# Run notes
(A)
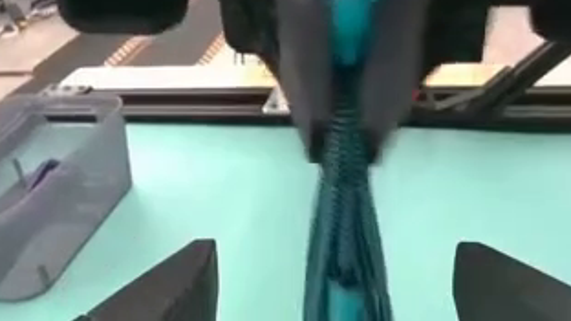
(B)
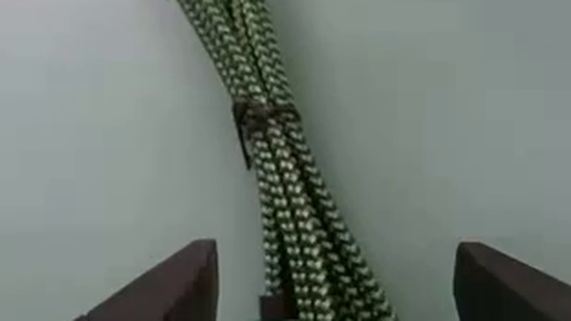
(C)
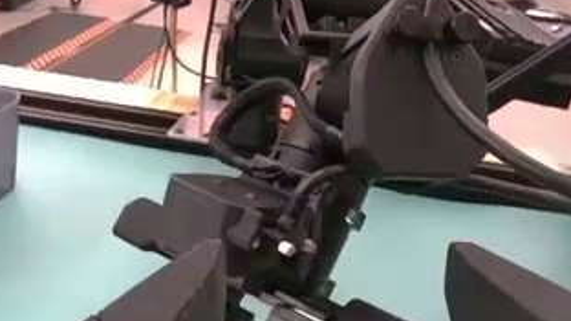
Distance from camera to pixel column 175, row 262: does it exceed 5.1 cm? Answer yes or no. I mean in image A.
yes
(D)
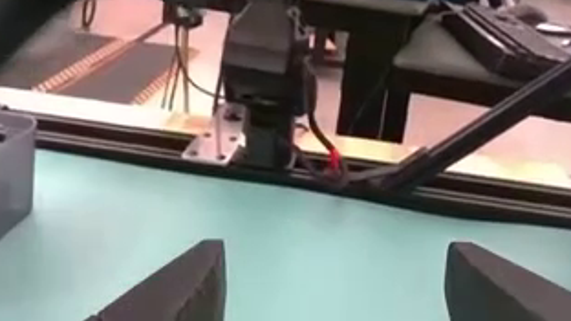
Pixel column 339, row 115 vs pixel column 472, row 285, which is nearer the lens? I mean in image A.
pixel column 472, row 285
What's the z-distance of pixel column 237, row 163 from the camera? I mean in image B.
15.3 cm
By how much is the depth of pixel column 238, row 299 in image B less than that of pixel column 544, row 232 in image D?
49.7 cm
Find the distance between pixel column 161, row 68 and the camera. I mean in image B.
16.2 cm
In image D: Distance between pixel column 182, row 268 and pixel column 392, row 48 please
100.4 cm
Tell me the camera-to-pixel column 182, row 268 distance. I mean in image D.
9.2 cm
